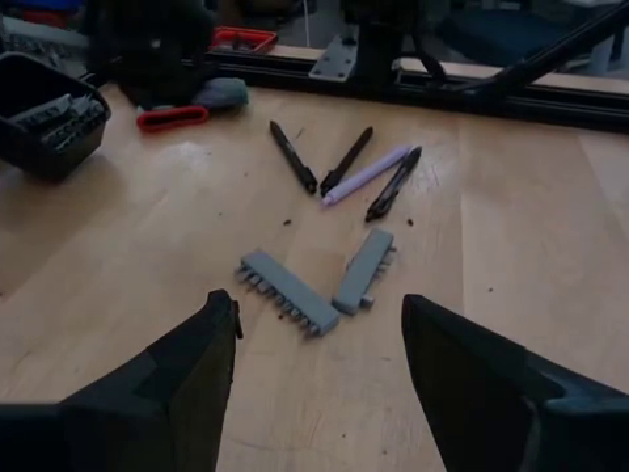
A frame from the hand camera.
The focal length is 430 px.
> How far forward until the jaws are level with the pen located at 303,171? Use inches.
I'd say 12 inches.
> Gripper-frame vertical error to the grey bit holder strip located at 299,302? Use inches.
It's 3 inches down.
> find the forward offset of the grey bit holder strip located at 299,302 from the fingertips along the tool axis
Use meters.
Close to 0.15 meters.
